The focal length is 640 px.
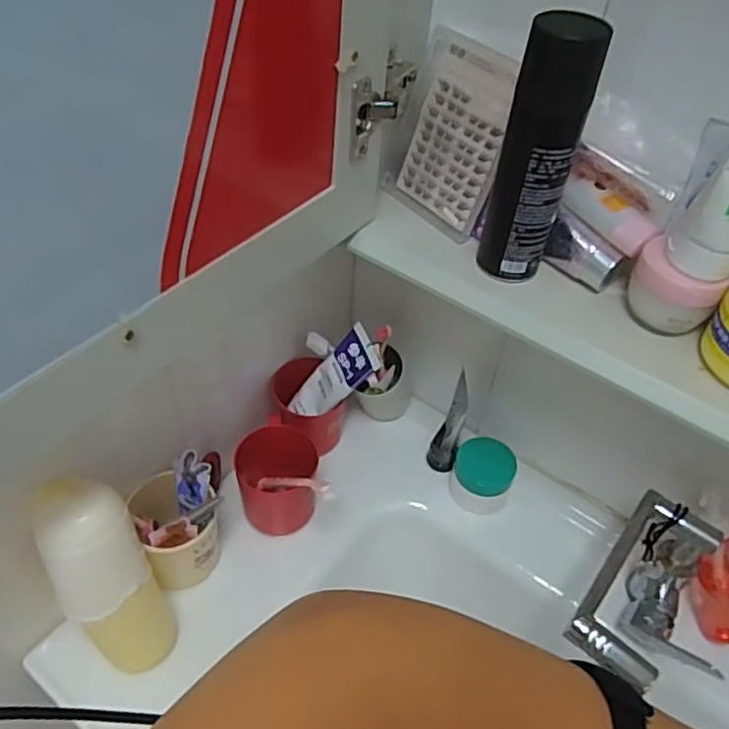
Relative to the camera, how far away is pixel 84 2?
54.5 cm

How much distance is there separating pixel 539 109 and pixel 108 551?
0.467m

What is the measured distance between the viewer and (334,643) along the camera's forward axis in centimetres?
22.0

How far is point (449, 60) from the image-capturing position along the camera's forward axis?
0.521 m

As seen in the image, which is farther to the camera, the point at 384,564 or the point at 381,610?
the point at 384,564

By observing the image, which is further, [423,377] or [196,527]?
[423,377]

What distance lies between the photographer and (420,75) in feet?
1.770

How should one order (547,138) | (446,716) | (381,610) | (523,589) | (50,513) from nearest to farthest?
(446,716) → (381,610) → (547,138) → (50,513) → (523,589)

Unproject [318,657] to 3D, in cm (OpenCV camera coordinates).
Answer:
(-1.5, 9.7, 21.2)

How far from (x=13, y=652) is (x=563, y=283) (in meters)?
0.616

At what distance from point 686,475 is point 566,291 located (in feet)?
0.893

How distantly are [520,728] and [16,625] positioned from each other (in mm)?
574

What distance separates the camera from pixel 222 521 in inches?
27.50

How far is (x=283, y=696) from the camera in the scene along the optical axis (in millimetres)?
195

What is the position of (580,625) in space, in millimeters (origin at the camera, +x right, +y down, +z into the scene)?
(166, 201, 493)

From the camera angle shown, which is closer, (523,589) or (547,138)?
(547,138)

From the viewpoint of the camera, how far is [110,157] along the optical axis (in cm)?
63.2

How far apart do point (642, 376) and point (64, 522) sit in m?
0.457

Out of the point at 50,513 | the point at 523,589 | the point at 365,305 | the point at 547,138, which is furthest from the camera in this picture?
the point at 365,305

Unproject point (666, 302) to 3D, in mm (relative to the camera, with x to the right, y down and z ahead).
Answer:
(213, -44, 450)

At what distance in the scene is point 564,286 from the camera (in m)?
0.519

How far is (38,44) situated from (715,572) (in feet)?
2.583

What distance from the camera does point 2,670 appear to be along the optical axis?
0.606 meters
